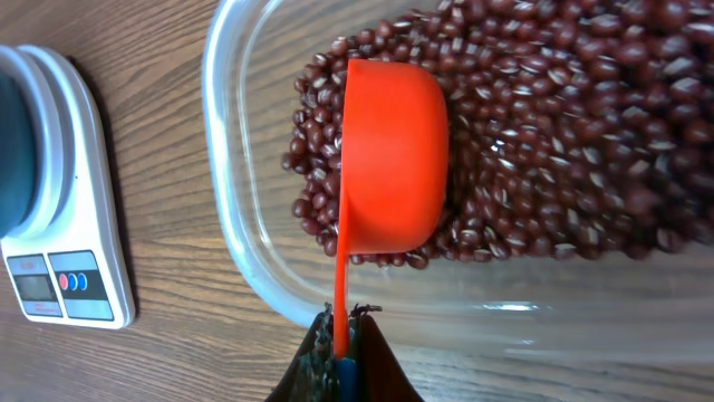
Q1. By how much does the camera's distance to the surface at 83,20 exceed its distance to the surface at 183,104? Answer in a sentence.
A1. It's 42 millimeters farther away.

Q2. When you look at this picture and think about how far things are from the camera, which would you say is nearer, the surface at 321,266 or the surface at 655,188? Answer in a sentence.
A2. The closer one is the surface at 655,188.

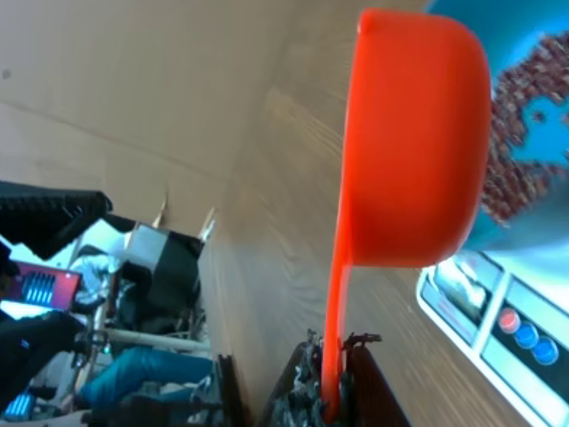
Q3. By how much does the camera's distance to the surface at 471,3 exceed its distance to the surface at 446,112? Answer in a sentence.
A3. It's 170 millimeters farther away.

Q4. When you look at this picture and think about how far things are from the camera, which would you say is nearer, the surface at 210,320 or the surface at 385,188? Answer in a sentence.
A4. The closer one is the surface at 385,188.

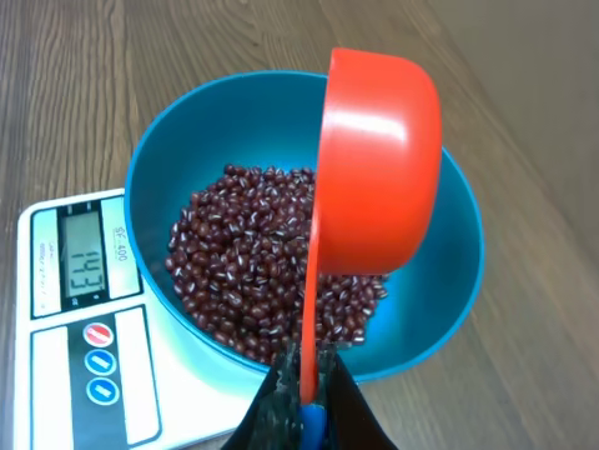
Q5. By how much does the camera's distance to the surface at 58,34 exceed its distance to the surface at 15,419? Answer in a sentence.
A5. It's 154 millimeters farther away.

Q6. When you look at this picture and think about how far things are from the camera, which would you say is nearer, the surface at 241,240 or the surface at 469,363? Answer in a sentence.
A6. The closer one is the surface at 241,240.

